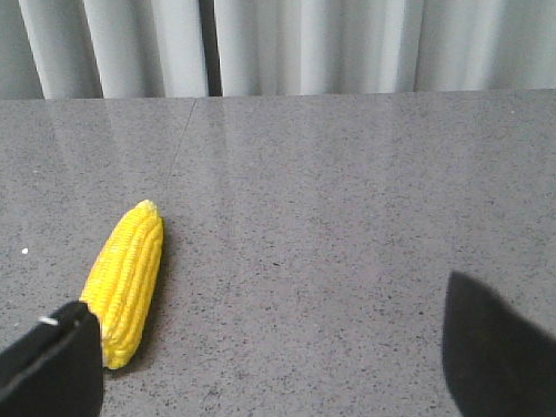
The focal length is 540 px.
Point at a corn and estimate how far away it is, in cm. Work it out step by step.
Position in the image: (119, 287)
Edge pixels: (90, 273), (152, 290)
Apparent size = √((152 - 90)² + (290 - 273)²) = 64 px
Physical size ≈ 4.7 cm
Distance = focal length × physical size / apparent size = 540 × 4.7 / 64 = 39.7 cm
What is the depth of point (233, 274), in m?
0.469
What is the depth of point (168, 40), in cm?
75.9
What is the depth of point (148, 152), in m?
0.658
